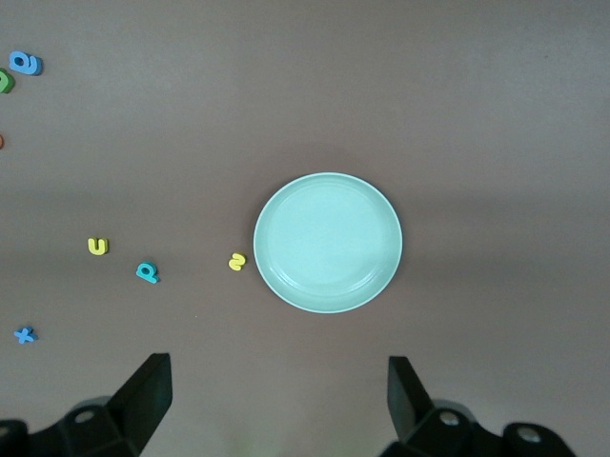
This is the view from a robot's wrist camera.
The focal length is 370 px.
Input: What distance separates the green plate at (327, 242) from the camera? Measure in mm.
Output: About 513 mm
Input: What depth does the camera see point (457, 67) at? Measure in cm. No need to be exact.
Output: About 45 cm
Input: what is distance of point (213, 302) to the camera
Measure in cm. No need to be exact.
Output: About 55 cm
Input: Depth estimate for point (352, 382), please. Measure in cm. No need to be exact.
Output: About 58 cm
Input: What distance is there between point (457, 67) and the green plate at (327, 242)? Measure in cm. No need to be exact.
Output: About 27 cm
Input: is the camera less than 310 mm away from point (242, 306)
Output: Nope
